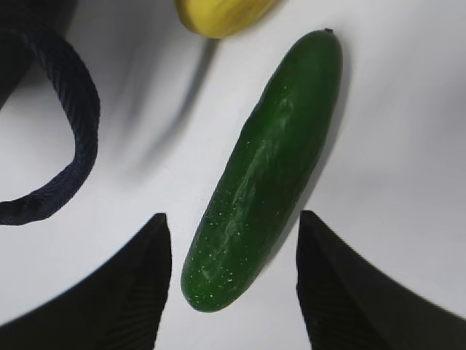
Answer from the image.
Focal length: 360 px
> distance camera the lemon at x=212, y=18
Use centimetres.
Approximately 17.9 centimeters
> distance from camera to the dark green cucumber at x=277, y=151? Use centimetres.
Approximately 18.2 centimeters
> How wide is the dark green cucumber at x=277, y=151, so I know how far to open the claw? Use centimetres.
Approximately 4.3 centimeters
> Sanity check: how long is the dark green cucumber at x=277, y=151 really? Use centimetres.
Approximately 17.3 centimeters
